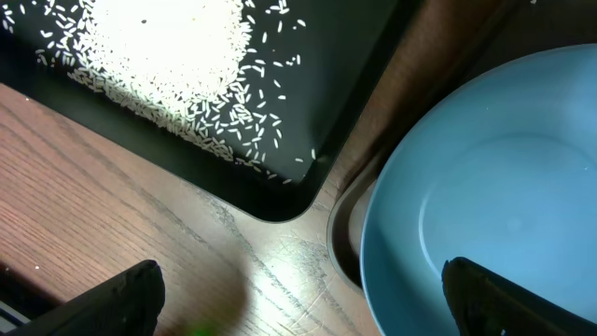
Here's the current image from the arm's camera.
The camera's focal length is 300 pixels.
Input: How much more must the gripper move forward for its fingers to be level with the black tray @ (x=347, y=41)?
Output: It's 13.0 centimeters.
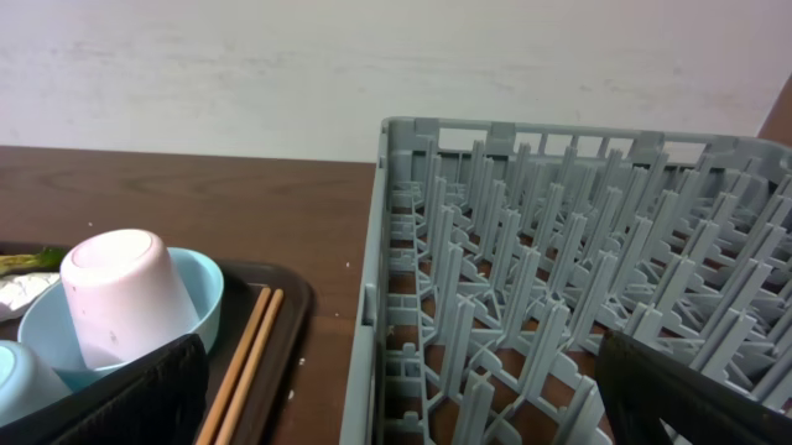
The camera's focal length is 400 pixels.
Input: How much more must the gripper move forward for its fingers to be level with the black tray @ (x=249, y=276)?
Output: It's 24.0 centimeters.
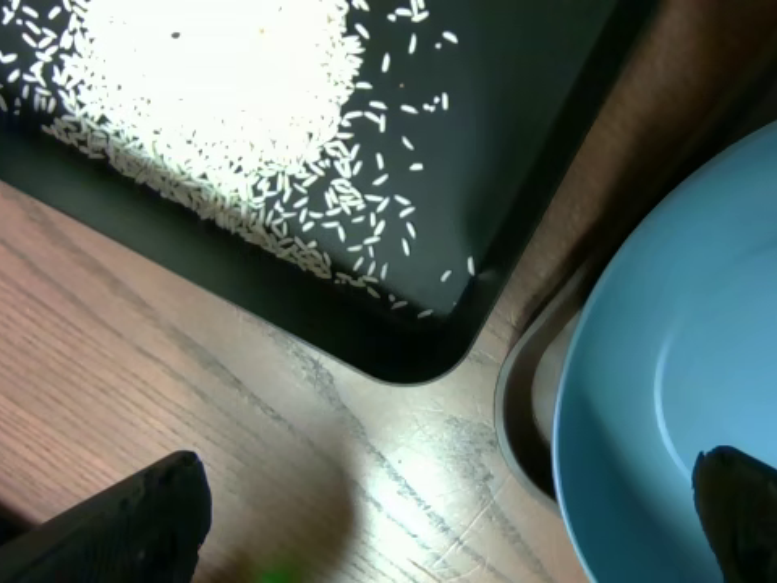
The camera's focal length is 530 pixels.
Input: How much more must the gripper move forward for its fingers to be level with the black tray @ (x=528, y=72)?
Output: It's 12.9 centimeters.
